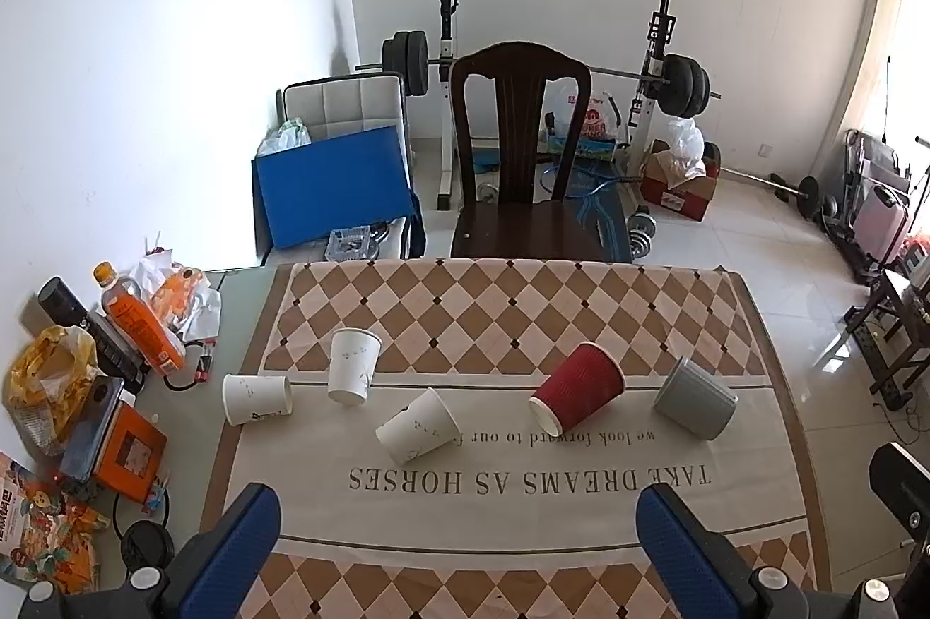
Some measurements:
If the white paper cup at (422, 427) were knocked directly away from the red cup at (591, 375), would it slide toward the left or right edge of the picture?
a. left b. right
a
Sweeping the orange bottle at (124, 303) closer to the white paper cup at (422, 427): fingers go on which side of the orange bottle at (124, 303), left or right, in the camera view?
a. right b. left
b
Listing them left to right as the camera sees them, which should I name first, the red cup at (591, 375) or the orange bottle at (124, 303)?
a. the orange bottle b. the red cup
a
